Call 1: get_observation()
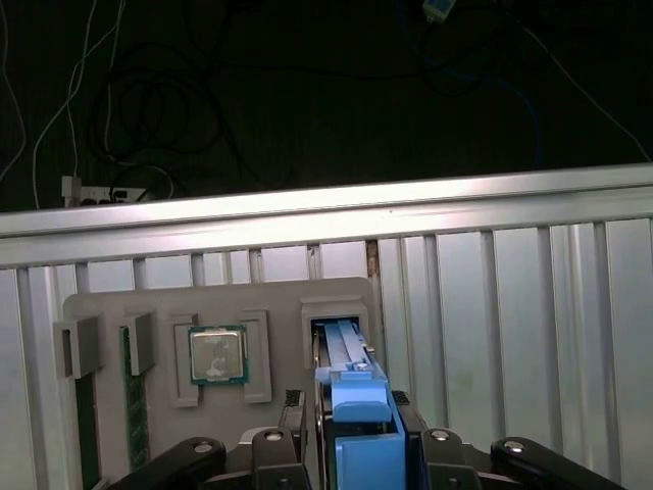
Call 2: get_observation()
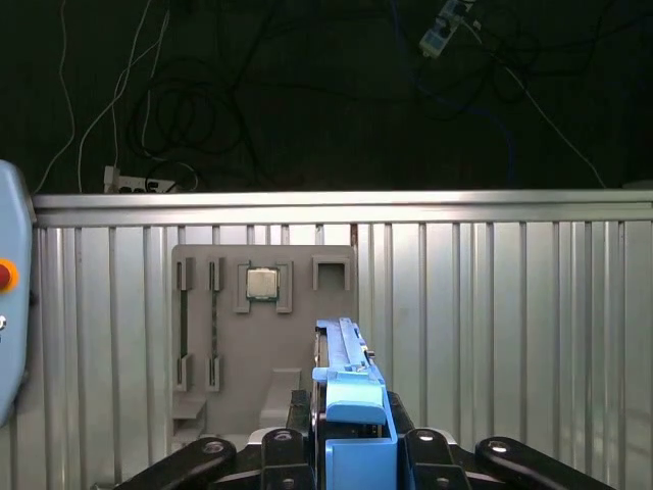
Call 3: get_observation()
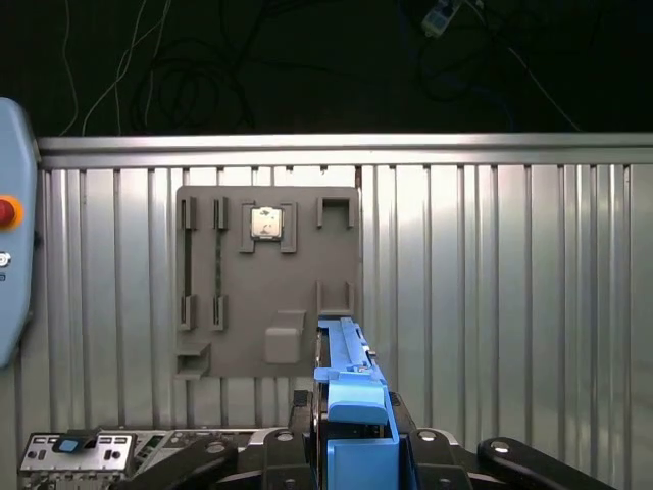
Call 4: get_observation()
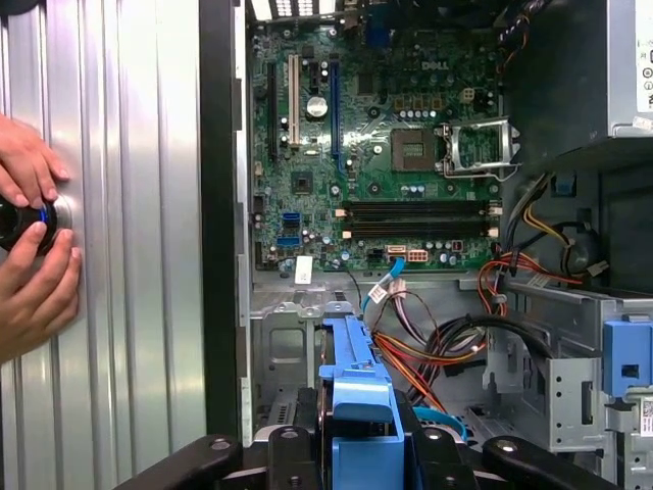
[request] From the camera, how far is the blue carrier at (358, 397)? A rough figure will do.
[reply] 121 mm
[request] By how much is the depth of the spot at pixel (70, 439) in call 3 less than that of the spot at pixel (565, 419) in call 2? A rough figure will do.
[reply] 149 mm
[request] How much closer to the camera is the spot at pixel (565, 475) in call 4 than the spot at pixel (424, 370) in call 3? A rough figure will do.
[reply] 372 mm
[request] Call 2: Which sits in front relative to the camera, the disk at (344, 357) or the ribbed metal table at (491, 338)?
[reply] the disk
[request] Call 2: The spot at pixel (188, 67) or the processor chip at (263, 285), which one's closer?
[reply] the processor chip at (263, 285)
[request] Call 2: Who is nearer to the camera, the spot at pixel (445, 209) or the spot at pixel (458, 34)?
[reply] the spot at pixel (445, 209)
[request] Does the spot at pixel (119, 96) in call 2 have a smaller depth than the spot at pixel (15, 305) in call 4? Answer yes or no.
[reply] no
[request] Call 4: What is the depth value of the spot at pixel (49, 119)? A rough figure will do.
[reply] 412 mm
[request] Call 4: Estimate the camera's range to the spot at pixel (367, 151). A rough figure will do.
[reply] 399 mm
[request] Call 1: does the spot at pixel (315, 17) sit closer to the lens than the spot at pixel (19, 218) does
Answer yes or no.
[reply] no
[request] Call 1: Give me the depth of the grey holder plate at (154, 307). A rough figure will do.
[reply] 264 mm
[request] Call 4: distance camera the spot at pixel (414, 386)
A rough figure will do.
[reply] 346 mm
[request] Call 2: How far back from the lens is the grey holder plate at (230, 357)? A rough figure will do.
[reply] 458 mm
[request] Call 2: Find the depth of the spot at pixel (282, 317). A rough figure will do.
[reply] 458 mm
